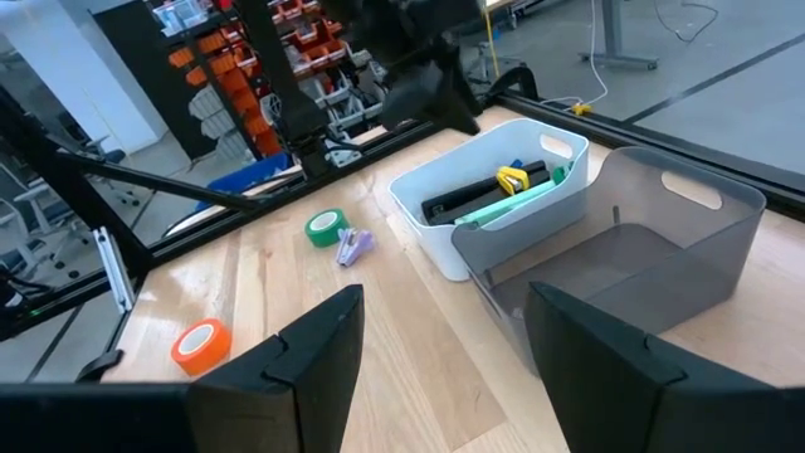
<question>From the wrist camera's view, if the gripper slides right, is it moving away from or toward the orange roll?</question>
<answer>Away from.</answer>
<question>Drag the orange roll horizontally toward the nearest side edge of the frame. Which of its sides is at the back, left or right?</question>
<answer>Right.</answer>
